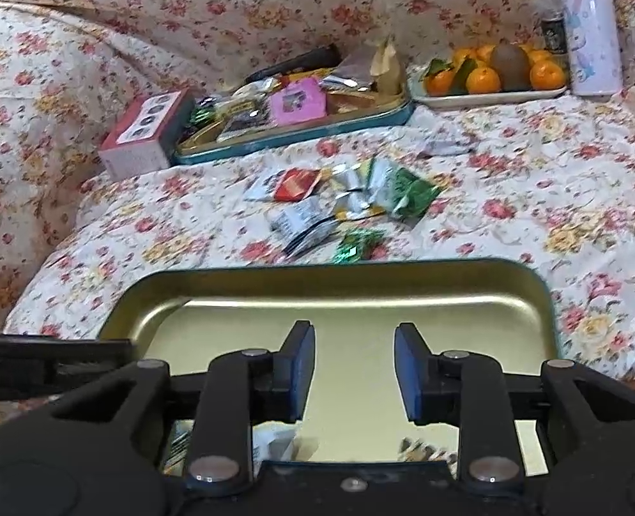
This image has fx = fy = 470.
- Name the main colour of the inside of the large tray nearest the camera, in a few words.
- Gold
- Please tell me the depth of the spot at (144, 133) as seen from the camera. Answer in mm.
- It's about 575 mm away.
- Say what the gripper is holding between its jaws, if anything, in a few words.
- Nothing
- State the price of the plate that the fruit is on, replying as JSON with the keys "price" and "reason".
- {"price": null, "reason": "The photo doesn't show what the plate cost, so I can't tell."}
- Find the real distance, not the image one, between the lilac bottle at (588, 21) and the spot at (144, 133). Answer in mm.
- My estimate is 557 mm.
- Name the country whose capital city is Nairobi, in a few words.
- Kenya
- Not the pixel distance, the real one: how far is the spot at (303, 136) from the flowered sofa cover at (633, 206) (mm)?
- approx 358 mm
